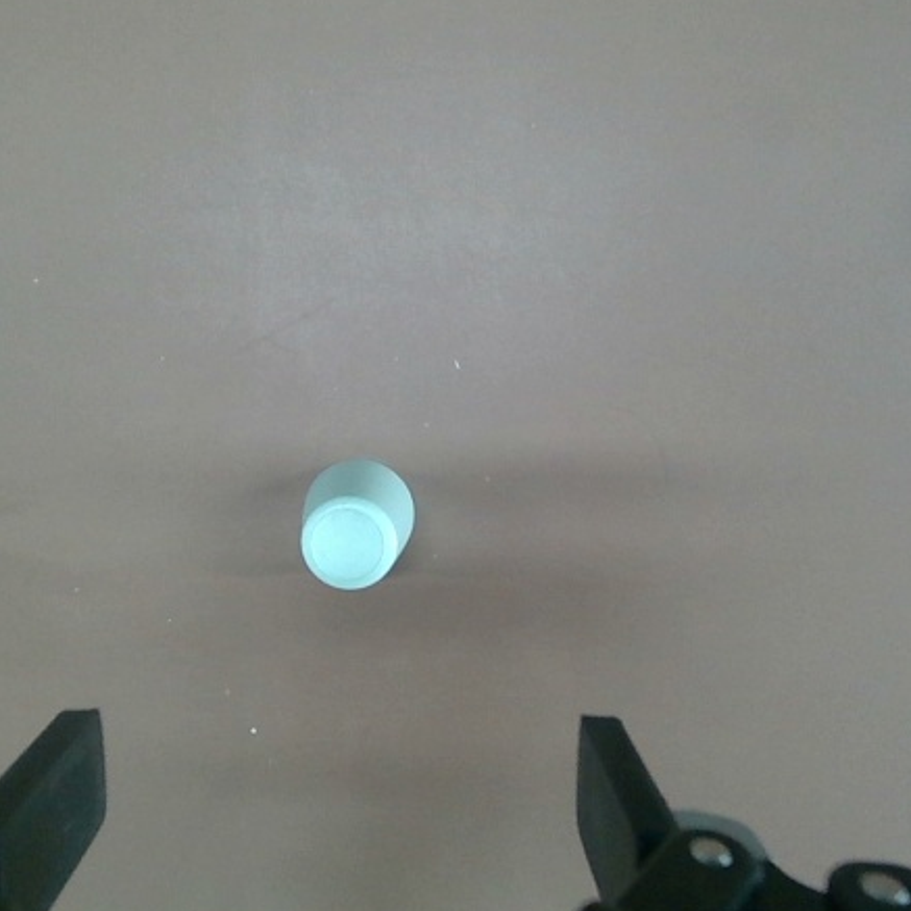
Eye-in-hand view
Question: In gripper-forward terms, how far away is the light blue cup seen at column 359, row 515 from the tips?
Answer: 30.7 centimeters along the approach axis.

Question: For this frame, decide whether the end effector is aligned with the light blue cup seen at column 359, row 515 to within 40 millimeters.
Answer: yep

